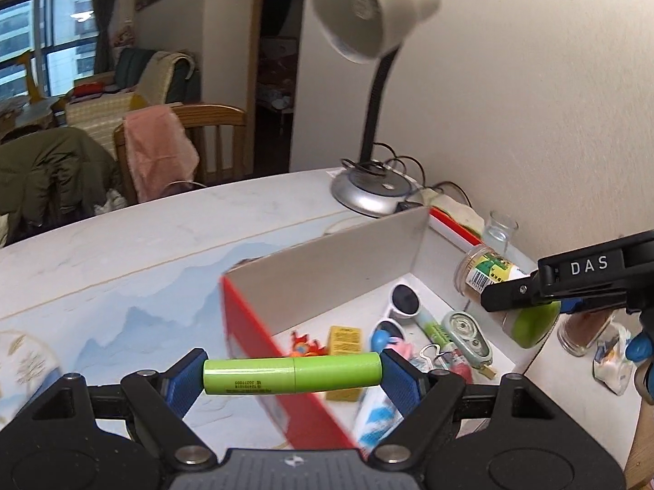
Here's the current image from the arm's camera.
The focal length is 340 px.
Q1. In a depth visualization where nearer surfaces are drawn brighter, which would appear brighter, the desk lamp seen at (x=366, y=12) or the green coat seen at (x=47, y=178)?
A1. the desk lamp

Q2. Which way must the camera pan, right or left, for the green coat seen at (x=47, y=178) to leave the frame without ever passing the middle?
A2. right

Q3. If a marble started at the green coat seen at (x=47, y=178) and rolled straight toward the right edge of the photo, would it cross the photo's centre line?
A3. yes

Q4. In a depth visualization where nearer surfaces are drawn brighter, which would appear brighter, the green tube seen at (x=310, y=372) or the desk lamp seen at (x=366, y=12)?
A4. the green tube

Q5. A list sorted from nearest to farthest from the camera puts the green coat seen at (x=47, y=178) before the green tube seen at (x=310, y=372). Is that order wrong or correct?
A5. wrong

